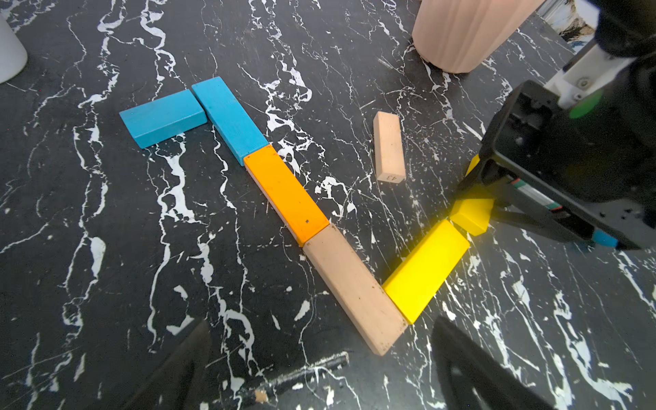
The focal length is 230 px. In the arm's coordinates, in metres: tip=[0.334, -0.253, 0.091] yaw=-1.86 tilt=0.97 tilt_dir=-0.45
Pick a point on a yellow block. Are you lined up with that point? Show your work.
Yellow block: pixel (415, 281)
Going straight down, the gripper lands at: (297, 329)
Error right in the image: about 0.088 m
Error up in the image: about 0.029 m
Image right, in the arm's axes = (cos(yaw), sin(yaw)) = (cos(-1.86), sin(-1.86)) = (-0.285, -0.958)
Image up, in the arm's axes = (-sin(yaw), cos(yaw)) = (0.958, -0.285)
Move = error right * image right + error up * image up = 0.088 * (-0.285, -0.958) + 0.029 * (0.958, -0.285) = (0.003, -0.093) m
Goal = tip + move = (0.334, -0.253) + (0.003, -0.093) = (0.337, -0.346) m
Distance to move = sqrt(0.003^2 + (-0.093)^2) = 0.093 m
Lined up (within 0.02 m)? 0.093 >= 0.02, so no
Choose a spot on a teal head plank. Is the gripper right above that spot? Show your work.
Teal head plank: pixel (244, 140)
Going straight down, the gripper lands at: (297, 329)
Error right in the image: about -0.054 m
Error up in the image: about 0.139 m
Image right, in the arm's axes = (cos(yaw), sin(yaw)) = (cos(-1.86), sin(-1.86)) = (-0.285, -0.958)
Image up, in the arm's axes = (-sin(yaw), cos(yaw)) = (0.958, -0.285)
Move = error right * image right + error up * image up = -0.054 * (-0.285, -0.958) + 0.139 * (0.958, -0.285) = (0.149, 0.012) m
Goal = tip + move = (0.334, -0.253) + (0.149, 0.012) = (0.483, -0.241) m
Distance to move = sqrt(0.149^2 + 0.012^2) = 0.149 m
Lined up (within 0.02 m)? 0.149 >= 0.02, so no
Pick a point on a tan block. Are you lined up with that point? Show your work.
Tan block: pixel (374, 315)
Going straight down, the gripper lands at: (297, 329)
Error right in the image: about 0.053 m
Error up in the image: about 0.007 m
Image right, in the arm's axes = (cos(yaw), sin(yaw)) = (cos(-1.86), sin(-1.86)) = (-0.285, -0.958)
Image up, in the arm's axes = (-sin(yaw), cos(yaw)) = (0.958, -0.285)
Move = error right * image right + error up * image up = 0.053 * (-0.285, -0.958) + 0.007 * (0.958, -0.285) = (-0.008, -0.053) m
Goal = tip + move = (0.334, -0.253) + (-0.008, -0.053) = (0.326, -0.306) m
Distance to move = sqrt((-0.008)^2 + (-0.053)^2) = 0.054 m
Lined up (within 0.02 m)? 0.054 >= 0.02, so no
